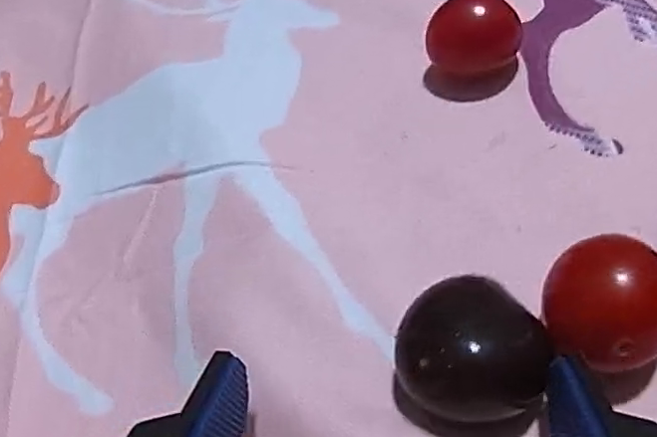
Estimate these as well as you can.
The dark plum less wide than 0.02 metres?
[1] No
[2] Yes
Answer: 1
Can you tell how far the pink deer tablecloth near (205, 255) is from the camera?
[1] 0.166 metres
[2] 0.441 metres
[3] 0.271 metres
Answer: 1
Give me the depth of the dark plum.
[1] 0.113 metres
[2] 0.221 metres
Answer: 1
